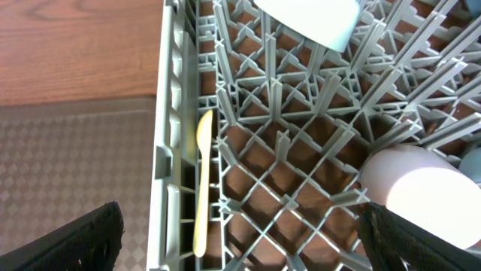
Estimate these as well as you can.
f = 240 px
Q1. How far must I push the gripper forward so the fingertips line up with the yellow spoon located at column 204, row 128?
A1. Around 0.184 m

Q2. lateral offset of the yellow spoon located at column 204, row 128 from the gripper fingers?
A2. 0.039 m left

